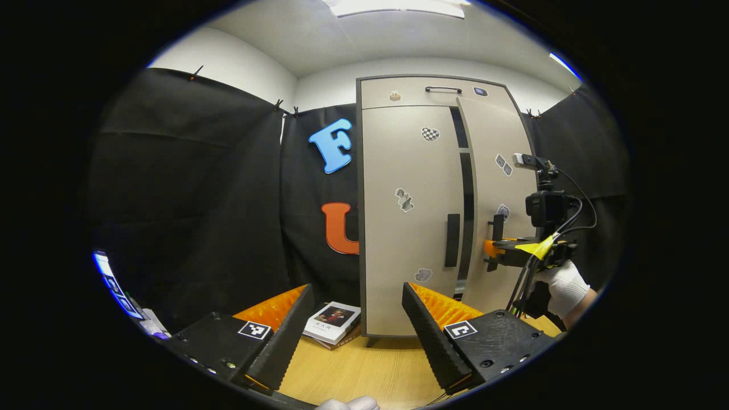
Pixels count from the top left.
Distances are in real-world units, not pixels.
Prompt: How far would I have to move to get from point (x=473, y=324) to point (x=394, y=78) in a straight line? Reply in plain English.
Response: ~67.0 centimetres

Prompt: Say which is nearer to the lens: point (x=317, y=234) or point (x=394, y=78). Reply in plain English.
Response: Point (x=394, y=78) is closest.

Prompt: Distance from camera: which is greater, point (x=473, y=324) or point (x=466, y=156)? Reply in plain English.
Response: point (x=466, y=156)

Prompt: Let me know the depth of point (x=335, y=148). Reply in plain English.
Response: Point (x=335, y=148) sits about 101.0 centimetres away.

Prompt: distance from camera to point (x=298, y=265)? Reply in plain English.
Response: The camera is 105.3 centimetres from point (x=298, y=265).

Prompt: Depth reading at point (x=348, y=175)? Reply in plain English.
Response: 99.2 centimetres.

